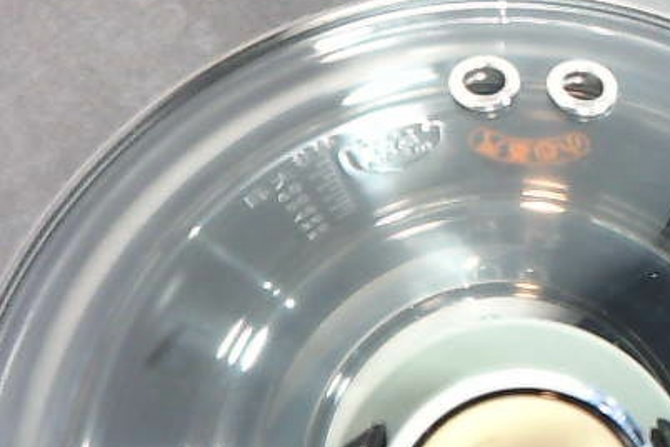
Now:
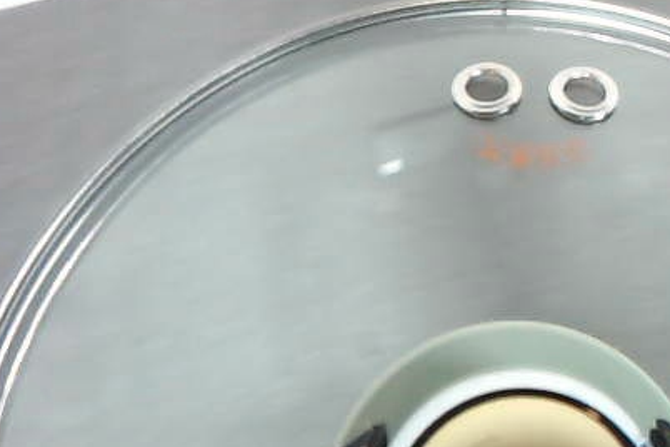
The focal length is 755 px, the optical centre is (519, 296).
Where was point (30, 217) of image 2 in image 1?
out of view
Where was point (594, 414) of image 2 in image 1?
moved
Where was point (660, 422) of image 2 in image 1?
on the gripper
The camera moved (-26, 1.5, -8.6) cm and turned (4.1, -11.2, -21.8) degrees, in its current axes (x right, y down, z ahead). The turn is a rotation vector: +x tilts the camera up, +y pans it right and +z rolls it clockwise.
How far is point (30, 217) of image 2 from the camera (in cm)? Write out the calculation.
Match in image 1: out of view, so can't triangulate
Depth ≈ 47.0 cm
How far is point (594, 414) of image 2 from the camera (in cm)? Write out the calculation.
Match in image 1: it moved, so can't triangulate
Depth ≈ 10.6 cm
